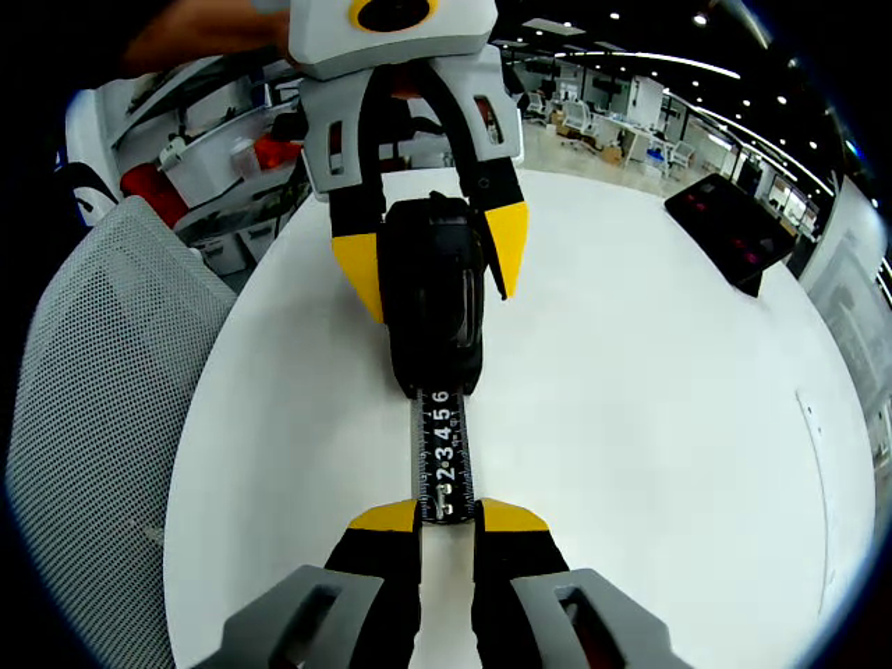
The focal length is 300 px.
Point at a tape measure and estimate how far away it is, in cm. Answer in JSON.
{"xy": [443, 456], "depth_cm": 13.0}
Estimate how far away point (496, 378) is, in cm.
16.9
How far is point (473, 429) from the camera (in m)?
0.15
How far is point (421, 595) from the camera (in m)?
0.10
